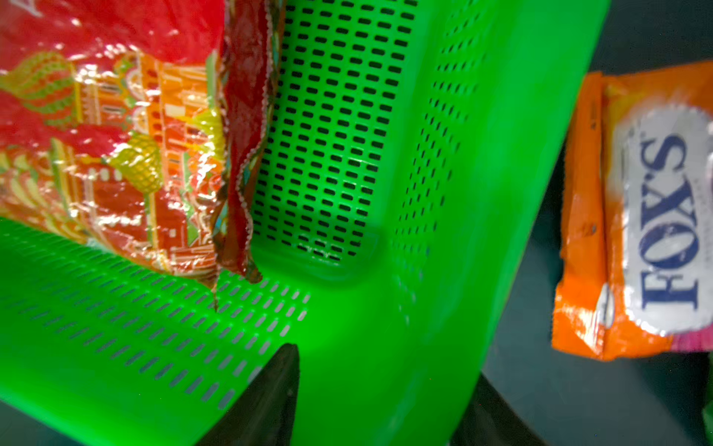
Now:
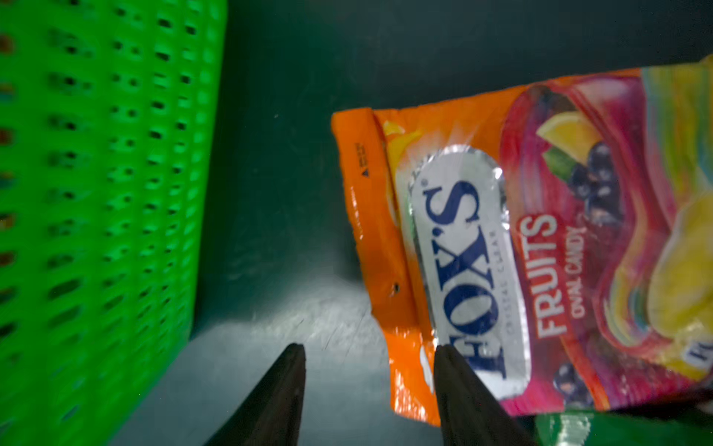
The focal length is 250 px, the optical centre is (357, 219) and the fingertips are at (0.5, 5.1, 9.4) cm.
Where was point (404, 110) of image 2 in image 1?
[623, 77]
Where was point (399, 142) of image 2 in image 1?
[622, 101]
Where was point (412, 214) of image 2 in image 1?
[626, 162]
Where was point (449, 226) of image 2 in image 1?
[659, 172]
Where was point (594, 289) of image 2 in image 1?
out of view
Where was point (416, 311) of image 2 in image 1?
[607, 249]
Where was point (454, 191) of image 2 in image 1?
[665, 143]
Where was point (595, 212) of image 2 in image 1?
out of view
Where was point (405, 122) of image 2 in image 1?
[627, 85]
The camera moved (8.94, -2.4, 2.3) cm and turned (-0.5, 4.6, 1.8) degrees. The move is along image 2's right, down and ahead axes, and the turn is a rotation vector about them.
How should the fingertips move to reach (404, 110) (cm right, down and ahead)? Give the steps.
In image 1: (623, 77)
Lens distortion: small
With the camera's turn undone = (623, 77) rotated by (0.5, -4.6, -1.8) degrees = (580, 78)
Parallax in x = 580 - 404 = 176 px
Pixels from centre = 580 - 357 = 223 px
Depth = (focal length * move right - pixels from centre * move ahead) / parallax = (250 * 8.94 - 223 * 2.3) / 176 = (2235 - 512.9) / 176 = 1722.1 / 176 = 9.8 cm
Right of the camera: about 1.8 cm
Down from the camera: about -4.0 cm
Offset = (right, down, depth) - fingertips = (1.8, -4.0, 9.8) - (0.5, 5.1, 9.4) = (1.3, -9.1, 0.4) cm
Would closing now pinch that exact spot? no
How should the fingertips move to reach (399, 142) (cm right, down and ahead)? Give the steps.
In image 1: (622, 101)
Lens distortion: small
With the camera's turn undone = (622, 101) rotated by (0.5, -4.6, -1.8) degrees = (580, 100)
Parallax in x = 580 - 399 = 181 px
Pixels from centre = 580 - 357 = 223 px
Depth = (focal length * move right - pixels from centre * move ahead) / parallax = (250 * 8.94 - 223 * 2.3) / 181 = (2235 - 512.9) / 181 = 1722.1 / 181 = 9.5 cm
Right of the camera = (x - centre x) * depth / focal length = (399 - 357) * 9.5 / 250 = 1.6 cm
Down from the camera = (y - centre y) * depth / focal length = (142 - 219) * 9.5 / 250 = -2.9 cm
Offset = (right, down, depth) - fingertips = (1.6, -2.9, 9.5) - (0.5, 5.1, 9.4) = (1.1, -8.0, 0.1) cm
Would closing now pinch that exact spot? no
